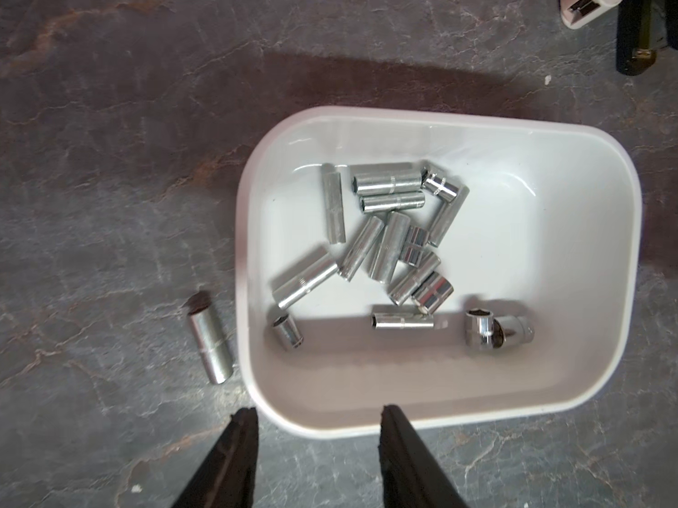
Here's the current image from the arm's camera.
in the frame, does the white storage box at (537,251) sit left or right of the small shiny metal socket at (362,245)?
right
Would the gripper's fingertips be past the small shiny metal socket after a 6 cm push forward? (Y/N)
N.
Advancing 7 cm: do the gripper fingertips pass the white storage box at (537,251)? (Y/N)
N.
